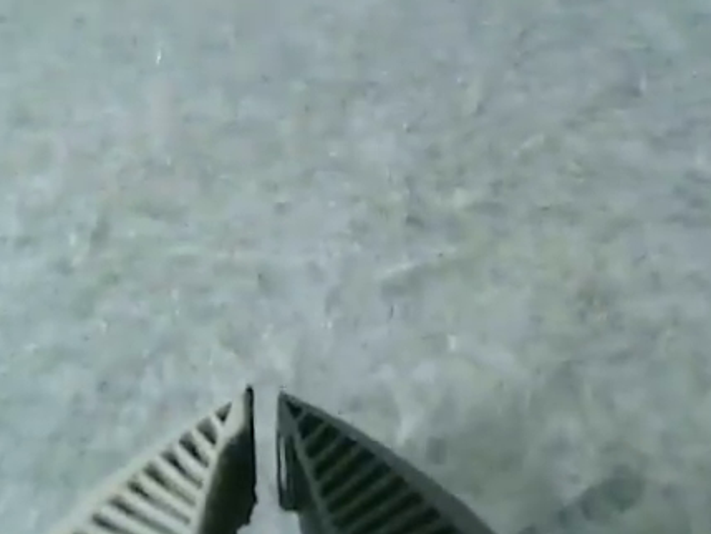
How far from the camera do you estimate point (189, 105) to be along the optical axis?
23.0cm

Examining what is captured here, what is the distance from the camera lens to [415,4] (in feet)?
0.818

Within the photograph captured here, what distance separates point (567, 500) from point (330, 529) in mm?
86

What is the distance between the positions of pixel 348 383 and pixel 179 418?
41mm

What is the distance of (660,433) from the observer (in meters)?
0.170

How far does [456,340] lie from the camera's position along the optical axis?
0.184m

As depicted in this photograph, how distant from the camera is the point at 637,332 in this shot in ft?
0.602

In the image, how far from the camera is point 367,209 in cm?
20.6

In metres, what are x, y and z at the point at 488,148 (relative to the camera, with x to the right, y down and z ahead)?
(0.038, -0.034, 0.216)

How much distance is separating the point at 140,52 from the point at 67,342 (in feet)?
0.344

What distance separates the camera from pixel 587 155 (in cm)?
21.3

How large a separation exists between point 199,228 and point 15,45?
10.4 centimetres

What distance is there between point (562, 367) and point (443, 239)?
45mm

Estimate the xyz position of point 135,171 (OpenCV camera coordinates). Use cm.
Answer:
(-6.4, -2.8, 21.7)

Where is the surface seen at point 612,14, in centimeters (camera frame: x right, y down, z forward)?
(8.1, -7.9, 24.1)

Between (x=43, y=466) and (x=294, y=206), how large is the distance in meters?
0.091

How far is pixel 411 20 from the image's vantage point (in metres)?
0.245

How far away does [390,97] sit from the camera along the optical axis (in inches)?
9.01
